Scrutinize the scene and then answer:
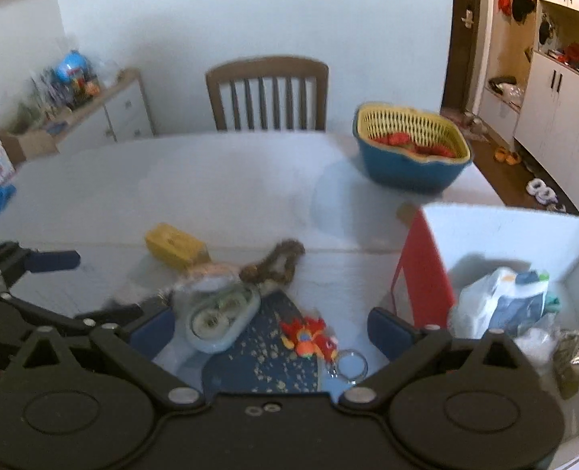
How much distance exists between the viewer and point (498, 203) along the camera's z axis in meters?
0.39

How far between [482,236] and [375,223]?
148 mm

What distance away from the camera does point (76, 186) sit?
0.46m

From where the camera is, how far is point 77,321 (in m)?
0.14

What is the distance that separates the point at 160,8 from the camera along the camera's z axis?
82.1 cm

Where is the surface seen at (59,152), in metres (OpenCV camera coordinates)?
(-0.627, -0.231, 0.618)

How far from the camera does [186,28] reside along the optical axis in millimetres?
898

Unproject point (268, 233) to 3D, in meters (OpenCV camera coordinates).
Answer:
(-0.025, -0.001, 0.355)

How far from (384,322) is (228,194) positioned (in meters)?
0.34

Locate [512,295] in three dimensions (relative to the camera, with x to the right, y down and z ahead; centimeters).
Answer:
(20.2, 5.3, 21.0)

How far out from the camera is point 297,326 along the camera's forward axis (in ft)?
0.83

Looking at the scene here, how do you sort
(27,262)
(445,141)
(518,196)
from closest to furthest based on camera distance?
(27,262) < (445,141) < (518,196)

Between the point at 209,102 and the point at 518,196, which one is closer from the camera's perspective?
the point at 209,102

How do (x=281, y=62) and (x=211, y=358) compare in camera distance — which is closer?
(x=211, y=358)

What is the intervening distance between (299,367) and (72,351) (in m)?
0.20

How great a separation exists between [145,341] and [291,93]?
1.13 m

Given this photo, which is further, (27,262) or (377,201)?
(377,201)

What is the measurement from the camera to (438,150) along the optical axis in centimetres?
39.6

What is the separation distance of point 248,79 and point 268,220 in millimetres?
856

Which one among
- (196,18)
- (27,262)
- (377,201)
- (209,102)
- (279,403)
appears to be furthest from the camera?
(209,102)

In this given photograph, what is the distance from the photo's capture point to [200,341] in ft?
0.79

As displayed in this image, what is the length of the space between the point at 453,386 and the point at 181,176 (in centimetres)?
46.6

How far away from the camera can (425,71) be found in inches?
39.33
